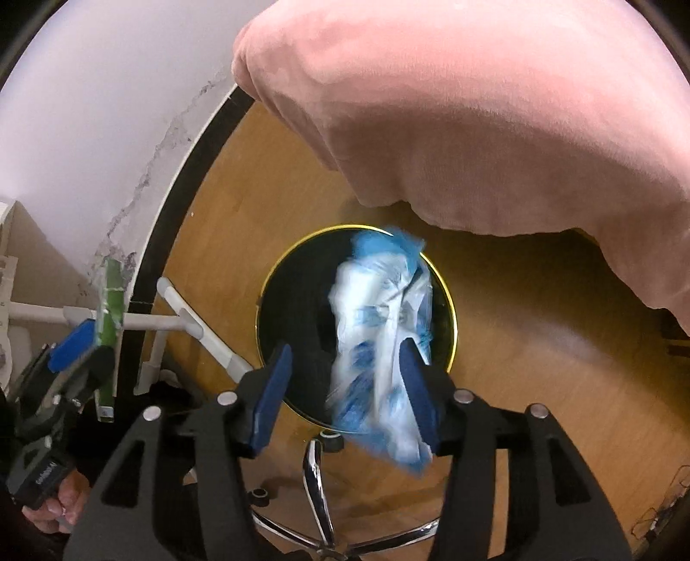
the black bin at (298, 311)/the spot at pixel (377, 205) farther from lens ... the black bin at (298, 311)
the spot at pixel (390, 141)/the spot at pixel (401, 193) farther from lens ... the spot at pixel (401, 193)
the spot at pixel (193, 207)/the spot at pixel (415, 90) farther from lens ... the spot at pixel (193, 207)
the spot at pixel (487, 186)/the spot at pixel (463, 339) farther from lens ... the spot at pixel (463, 339)
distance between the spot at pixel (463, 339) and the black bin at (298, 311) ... 300 millimetres
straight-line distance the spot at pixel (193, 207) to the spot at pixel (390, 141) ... 784 millimetres
